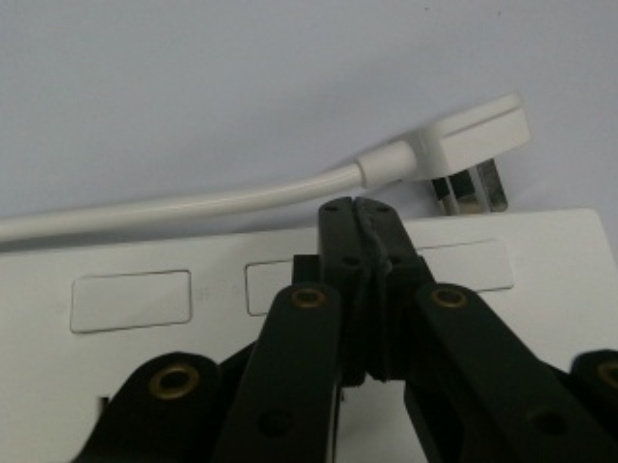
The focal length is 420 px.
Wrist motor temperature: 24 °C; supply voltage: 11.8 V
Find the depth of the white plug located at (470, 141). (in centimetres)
11.9 cm

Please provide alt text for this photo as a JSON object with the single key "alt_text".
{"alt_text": "A black robotic gripper above a white panel with rectangular outlines, beside a white cable with a plug on a pale surface."}

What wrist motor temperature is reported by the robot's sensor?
The reported wrist motor temperature is 24 °C.

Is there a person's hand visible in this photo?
No, there is not.

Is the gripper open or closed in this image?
The gripper is closed.

